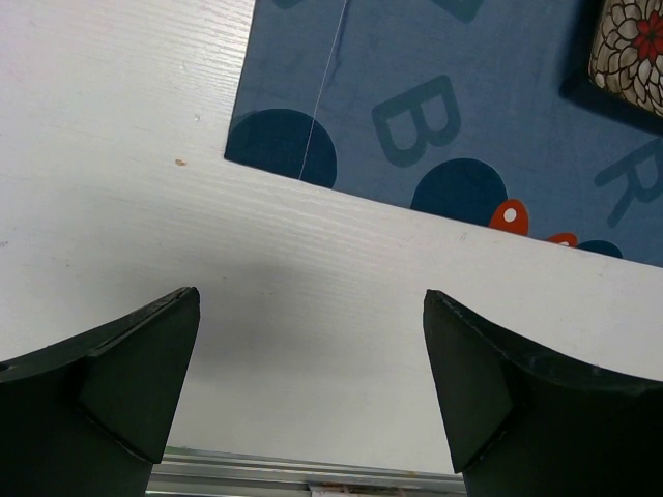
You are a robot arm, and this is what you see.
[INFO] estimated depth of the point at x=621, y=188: 0.299 metres.
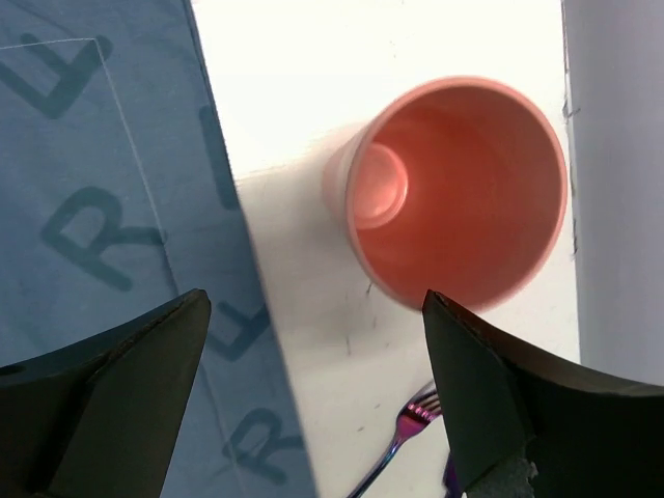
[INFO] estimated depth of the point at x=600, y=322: 0.337 metres.
